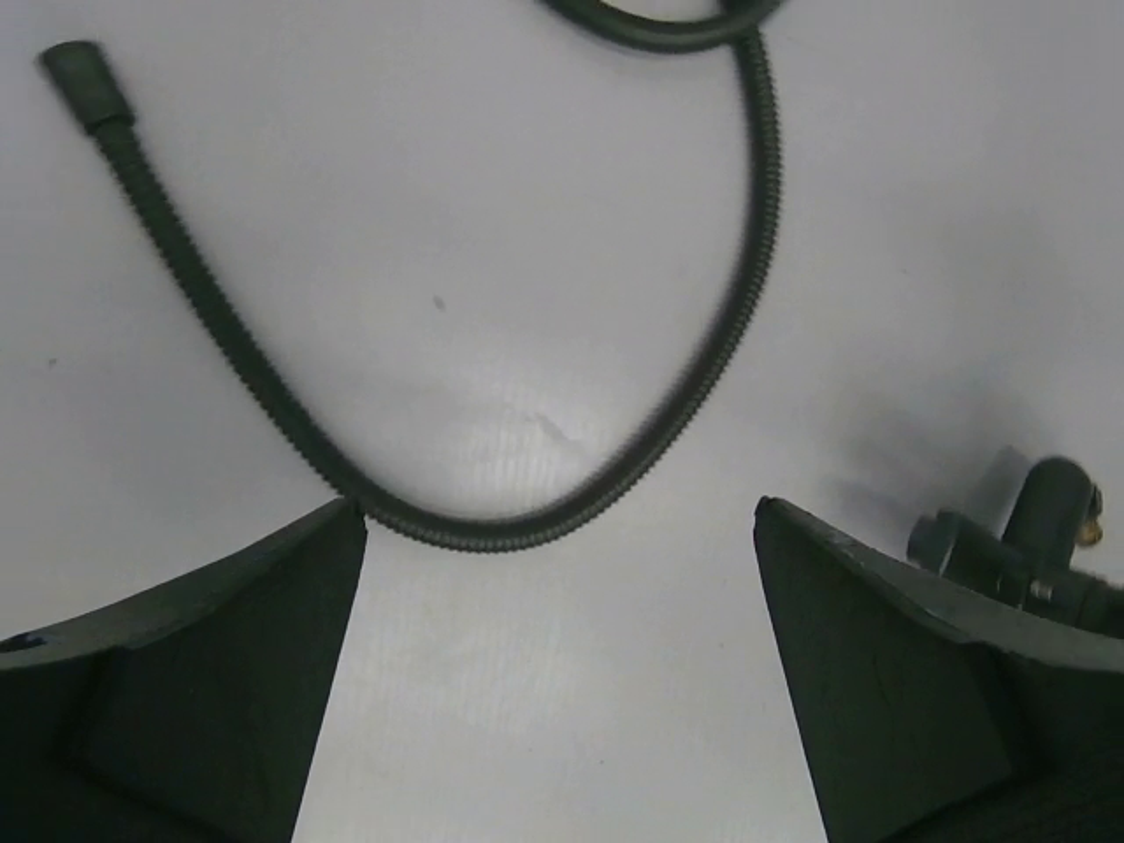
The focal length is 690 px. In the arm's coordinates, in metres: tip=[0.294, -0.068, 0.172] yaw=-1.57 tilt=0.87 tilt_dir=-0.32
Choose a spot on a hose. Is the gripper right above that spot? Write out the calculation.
Hose: at (76, 65)
Spot straight below the gripper: (433, 447)
Error right in the image ≈ -0.125 m
Error up in the image ≈ 0.139 m
Image right, in the arm's axes = (cos(yaw), sin(yaw)) = (cos(-1.57), sin(-1.57)) = (0.001, -1.000)
Image up, in the arm's axes = (-sin(yaw), cos(yaw)) = (1.000, 0.001)
Move = error right · image right + error up · image up = -0.125 · (0.001, -1.000) + 0.139 · (1.000, 0.001) = (0.139, 0.125) m
Target = tip + move = (0.294, -0.068) + (0.139, 0.125) = (0.433, 0.057) m
Length of the move = √(0.139² + 0.125²) = 0.187 m
Lined up (within 0.02 m)? 0.187 ≥ 0.02, so no
